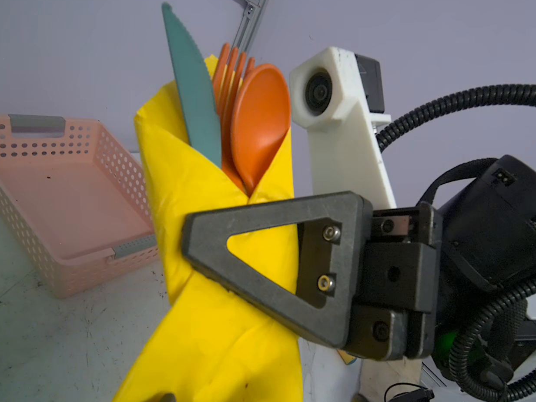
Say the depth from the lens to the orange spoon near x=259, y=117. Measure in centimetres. 12.4
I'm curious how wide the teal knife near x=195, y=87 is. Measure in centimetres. 1.3
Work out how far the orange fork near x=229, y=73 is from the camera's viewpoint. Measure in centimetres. 11.7
